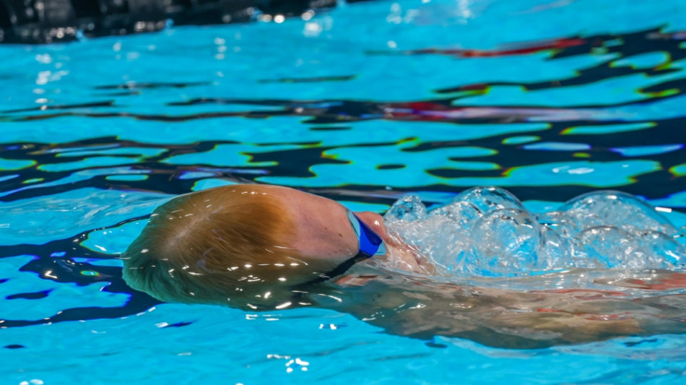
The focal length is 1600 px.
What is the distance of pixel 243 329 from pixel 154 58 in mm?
7776

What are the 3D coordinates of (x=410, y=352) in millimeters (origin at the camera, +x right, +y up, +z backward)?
(173, -408, -4090)

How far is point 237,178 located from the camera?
7.03m

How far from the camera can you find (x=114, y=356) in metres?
4.09

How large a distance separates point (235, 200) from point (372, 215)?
3.54 ft

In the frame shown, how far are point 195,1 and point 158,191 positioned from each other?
27.1 feet

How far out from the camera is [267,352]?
4105mm

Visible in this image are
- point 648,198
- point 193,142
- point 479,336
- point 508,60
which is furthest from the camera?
point 508,60

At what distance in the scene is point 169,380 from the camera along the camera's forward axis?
3.90 metres

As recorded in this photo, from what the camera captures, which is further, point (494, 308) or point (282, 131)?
point (282, 131)

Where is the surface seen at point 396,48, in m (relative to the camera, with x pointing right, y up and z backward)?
(0.40, 1.09, -12.18)

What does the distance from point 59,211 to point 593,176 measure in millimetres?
2460

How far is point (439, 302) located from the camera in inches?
172

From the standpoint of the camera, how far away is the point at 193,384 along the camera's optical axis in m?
3.86

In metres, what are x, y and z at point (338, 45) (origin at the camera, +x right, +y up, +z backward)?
(-0.04, 1.15, -12.50)

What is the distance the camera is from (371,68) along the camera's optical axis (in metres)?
11.2

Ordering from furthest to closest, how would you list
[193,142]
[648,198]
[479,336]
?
[193,142]
[648,198]
[479,336]

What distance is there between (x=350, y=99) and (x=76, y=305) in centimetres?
520

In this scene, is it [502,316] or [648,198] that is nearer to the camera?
[502,316]

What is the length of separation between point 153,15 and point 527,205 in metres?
8.02

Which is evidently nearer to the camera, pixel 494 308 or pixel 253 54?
pixel 494 308

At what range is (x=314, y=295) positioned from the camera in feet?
14.7

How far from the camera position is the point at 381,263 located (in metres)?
4.80
